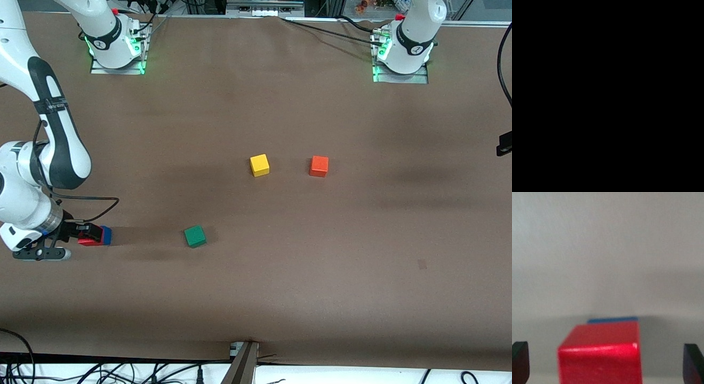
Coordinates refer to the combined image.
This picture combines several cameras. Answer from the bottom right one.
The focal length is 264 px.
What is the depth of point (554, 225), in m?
0.250
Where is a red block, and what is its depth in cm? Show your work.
Location: (602, 377)
Endpoints: (558, 371), (640, 366)
Size in pixels = √((640 - 558)² + (371 - 366)²) = 82 px
Actual size ≈ 5.2 cm
Depth = focal length × actual size / size in pixels = 264 × 5.2 / 82 = 16.7 cm
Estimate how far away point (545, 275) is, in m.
0.252
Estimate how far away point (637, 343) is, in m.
0.172
